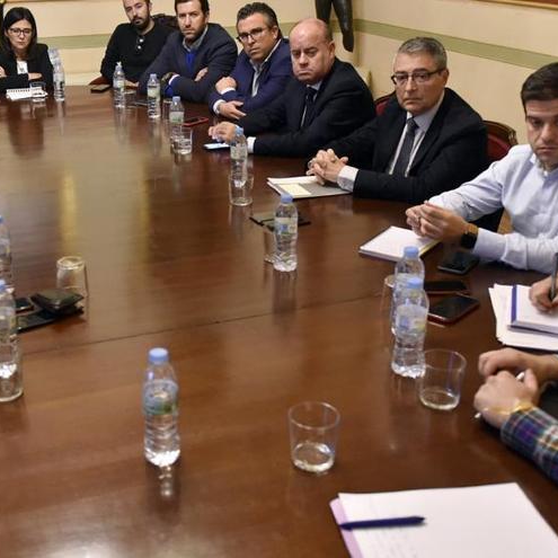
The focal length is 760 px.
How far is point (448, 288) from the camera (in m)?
1.900
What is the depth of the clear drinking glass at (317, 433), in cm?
128.5
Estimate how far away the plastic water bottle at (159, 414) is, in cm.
130.0
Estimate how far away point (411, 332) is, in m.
1.556
